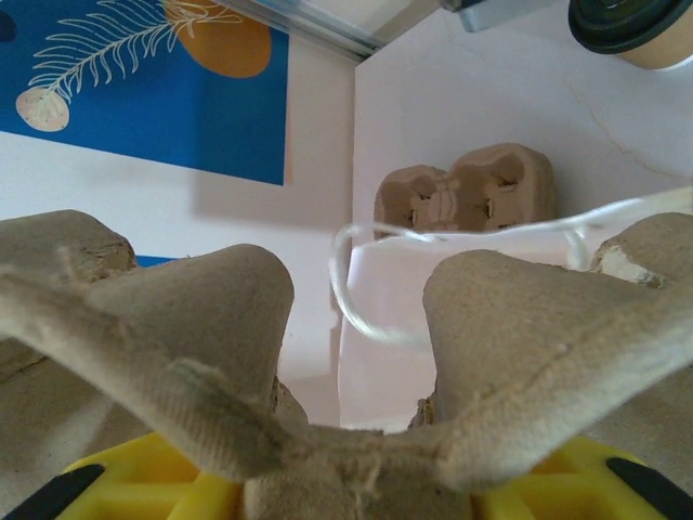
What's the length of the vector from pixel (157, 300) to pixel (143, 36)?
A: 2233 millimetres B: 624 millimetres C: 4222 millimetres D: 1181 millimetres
B
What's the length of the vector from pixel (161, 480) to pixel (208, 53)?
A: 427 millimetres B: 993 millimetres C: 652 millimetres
C
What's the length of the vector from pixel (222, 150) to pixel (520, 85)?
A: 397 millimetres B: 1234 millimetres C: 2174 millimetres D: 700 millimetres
A
